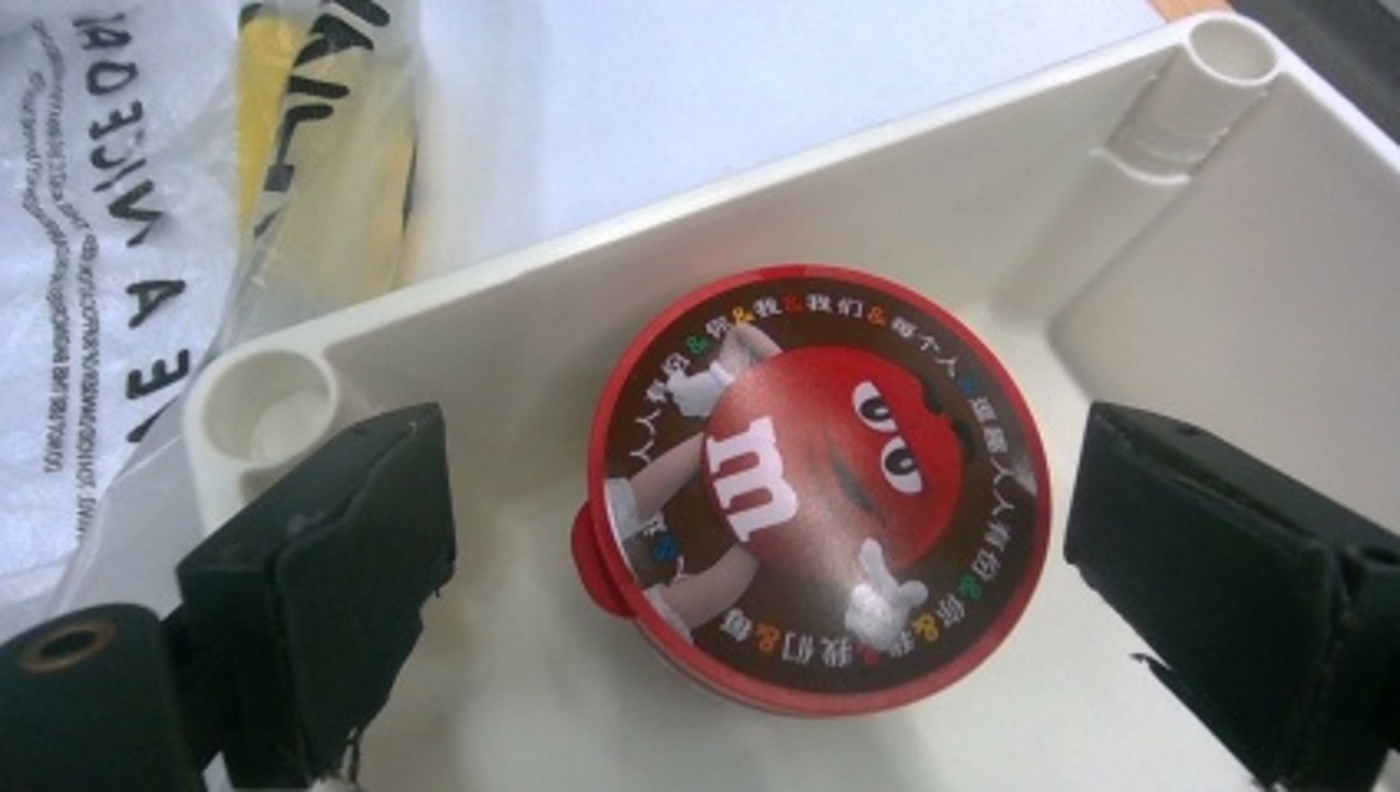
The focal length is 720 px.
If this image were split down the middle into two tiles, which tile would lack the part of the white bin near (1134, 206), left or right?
left

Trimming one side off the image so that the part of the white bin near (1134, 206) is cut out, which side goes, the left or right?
right

